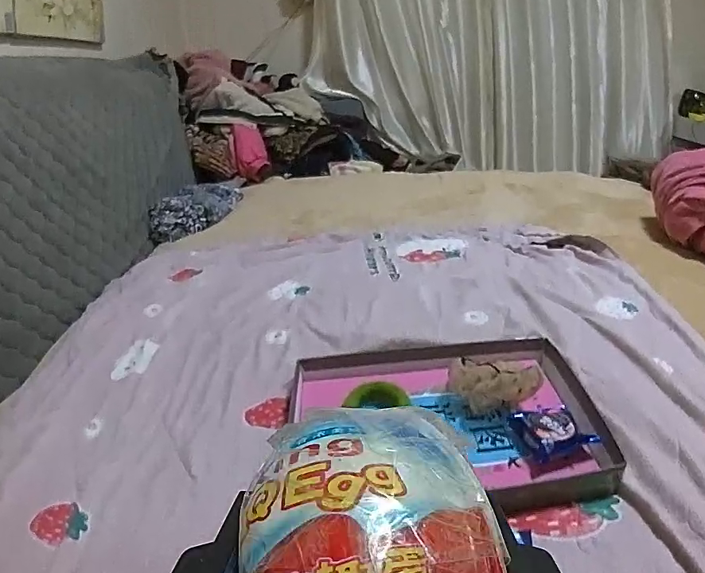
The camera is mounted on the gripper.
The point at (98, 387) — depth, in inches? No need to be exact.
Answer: I'd say 23 in.
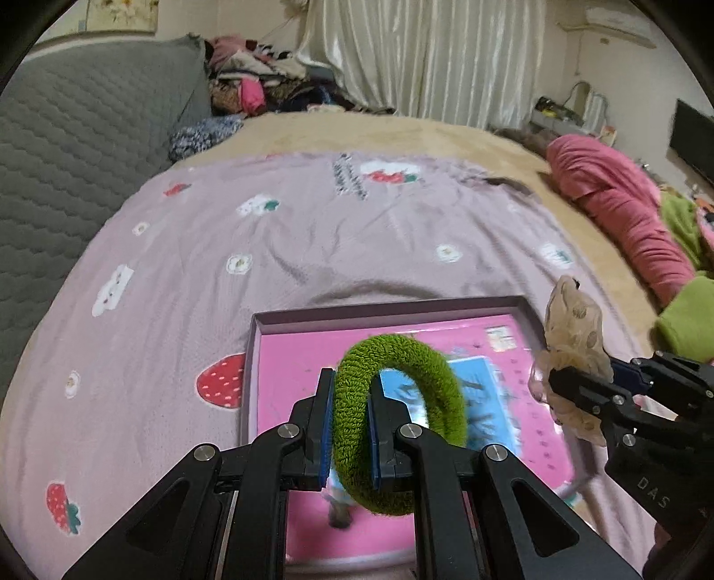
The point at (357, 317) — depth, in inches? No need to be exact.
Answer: I'd say 11 in.
